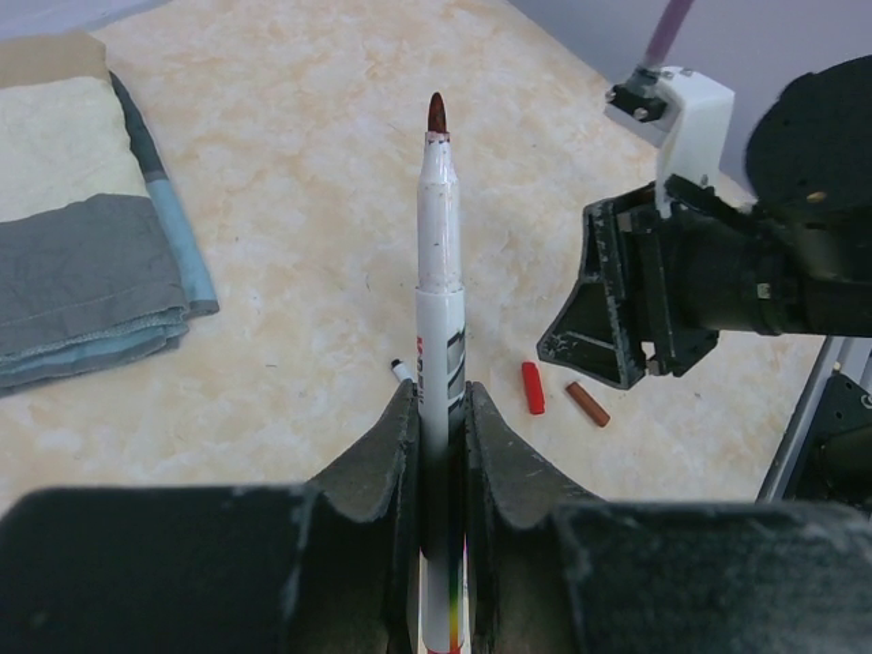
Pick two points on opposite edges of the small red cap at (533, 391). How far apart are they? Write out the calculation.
Physical size ≈ 4.4 cm
Edges: (527, 361), (539, 414)
Size in the image = √((539 − 527)² + (414 − 361)²) = 54 px
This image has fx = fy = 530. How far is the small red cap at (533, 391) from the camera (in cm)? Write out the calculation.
Depth = focal length × physical size / size in the image = 530 × 4.4 / 54 = 43.2 cm
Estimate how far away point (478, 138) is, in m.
0.538
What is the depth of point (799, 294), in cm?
22.1
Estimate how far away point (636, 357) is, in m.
0.286
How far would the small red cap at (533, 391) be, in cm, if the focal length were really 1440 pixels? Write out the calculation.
Depth = focal length × physical size / size in the image = 1440 × 4.4 / 54 = 117.3 cm
